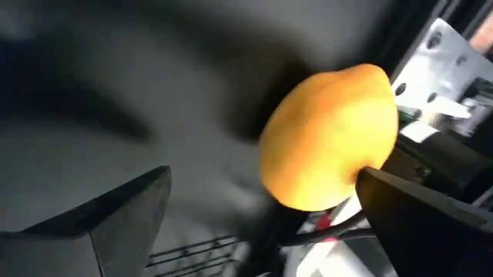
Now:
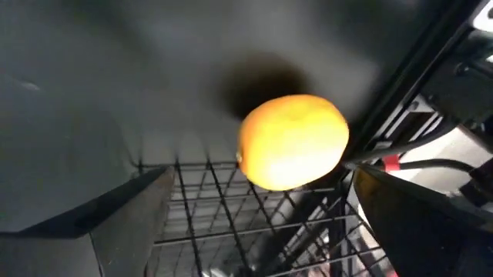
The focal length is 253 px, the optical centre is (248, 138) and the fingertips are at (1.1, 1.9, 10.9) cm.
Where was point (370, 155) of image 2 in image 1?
[305, 242]
